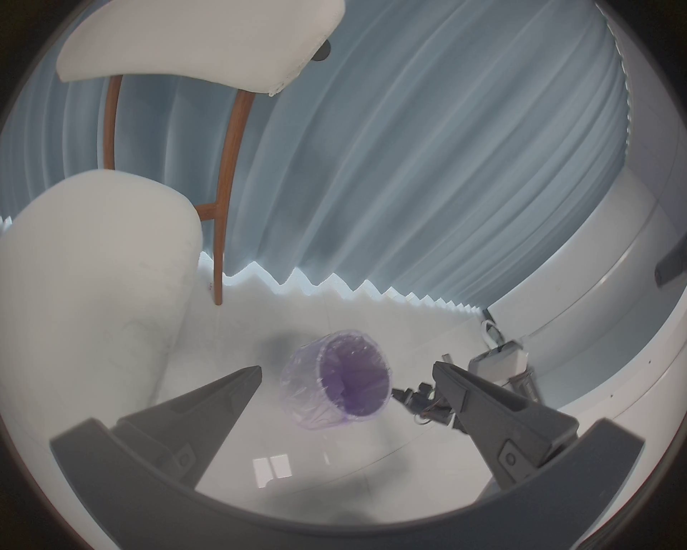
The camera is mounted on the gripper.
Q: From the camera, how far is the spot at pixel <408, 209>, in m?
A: 0.639m.
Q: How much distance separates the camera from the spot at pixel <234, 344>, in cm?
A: 51.9cm.
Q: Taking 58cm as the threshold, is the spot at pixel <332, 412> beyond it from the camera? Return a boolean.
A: False
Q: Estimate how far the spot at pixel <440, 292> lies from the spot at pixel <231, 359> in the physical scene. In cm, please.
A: 132.4cm.
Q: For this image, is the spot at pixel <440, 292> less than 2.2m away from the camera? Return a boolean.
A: True
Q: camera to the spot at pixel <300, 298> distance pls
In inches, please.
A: 30.4in.
